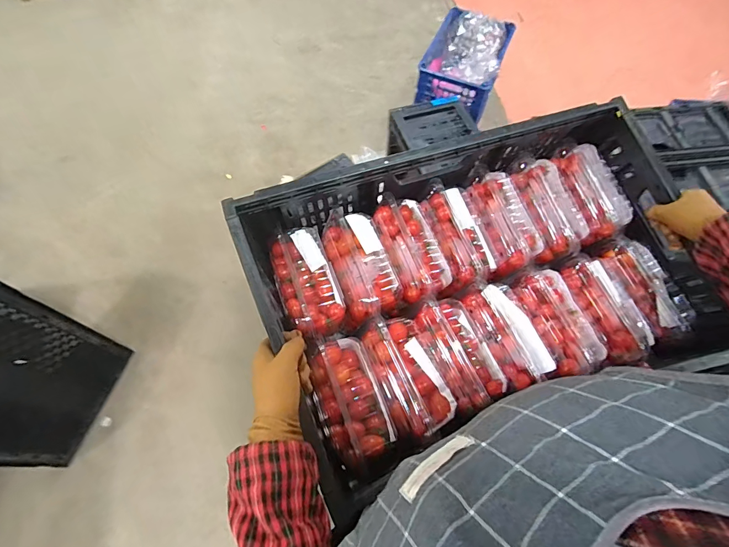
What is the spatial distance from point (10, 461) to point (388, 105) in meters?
2.11

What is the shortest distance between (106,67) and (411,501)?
2.63 m

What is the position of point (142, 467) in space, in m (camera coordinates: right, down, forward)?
(-0.706, 0.618, 1.204)

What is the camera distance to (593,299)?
1.809 ft

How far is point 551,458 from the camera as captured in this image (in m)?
0.23

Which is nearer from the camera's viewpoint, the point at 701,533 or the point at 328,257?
the point at 701,533

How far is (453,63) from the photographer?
1.31m

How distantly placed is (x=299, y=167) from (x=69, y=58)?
154.0 centimetres

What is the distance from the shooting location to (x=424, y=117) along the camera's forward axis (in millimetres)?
1096

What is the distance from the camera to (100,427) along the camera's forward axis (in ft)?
4.14

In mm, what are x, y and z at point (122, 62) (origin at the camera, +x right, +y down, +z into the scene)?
(-1328, -1158, 2077)

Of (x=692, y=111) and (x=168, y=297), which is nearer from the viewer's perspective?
(x=692, y=111)

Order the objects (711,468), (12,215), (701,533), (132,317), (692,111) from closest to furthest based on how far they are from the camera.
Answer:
1. (701,533)
2. (711,468)
3. (692,111)
4. (132,317)
5. (12,215)

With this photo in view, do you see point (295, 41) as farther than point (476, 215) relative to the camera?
Yes

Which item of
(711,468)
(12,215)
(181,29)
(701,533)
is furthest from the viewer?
(181,29)

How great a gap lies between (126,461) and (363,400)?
113.3cm

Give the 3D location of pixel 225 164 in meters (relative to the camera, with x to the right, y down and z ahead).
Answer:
(-0.665, -0.517, 1.801)

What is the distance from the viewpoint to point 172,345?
1389 millimetres

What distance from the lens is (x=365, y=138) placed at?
189.2 centimetres

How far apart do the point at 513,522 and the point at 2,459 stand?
4.486 ft

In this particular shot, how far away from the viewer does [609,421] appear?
238 mm

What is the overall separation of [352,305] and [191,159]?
1610 millimetres

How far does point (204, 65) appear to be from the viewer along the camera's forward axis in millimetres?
2080
